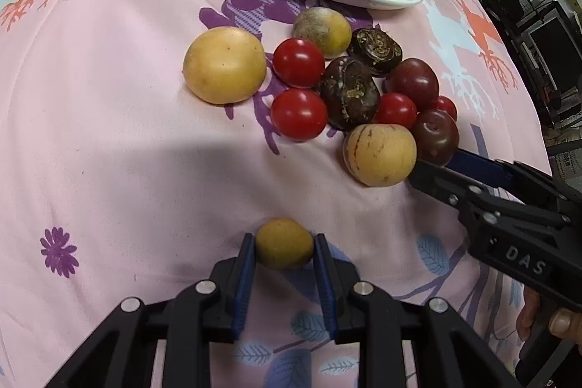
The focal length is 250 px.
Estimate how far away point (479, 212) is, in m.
0.091
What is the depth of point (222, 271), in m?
0.092
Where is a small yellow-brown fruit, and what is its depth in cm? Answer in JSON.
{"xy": [377, 153], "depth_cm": 11.7}
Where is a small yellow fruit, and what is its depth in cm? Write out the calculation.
Position in the image: (284, 246)
Edge pixels: (255, 244), (313, 244)
Apparent size = 313 − 255 = 58 px
Real size ≈ 2.7 cm
Depth = focal length × real size / apparent size = 250 × 2.7 / 58 = 11.6 cm
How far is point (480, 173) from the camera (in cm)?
14.6
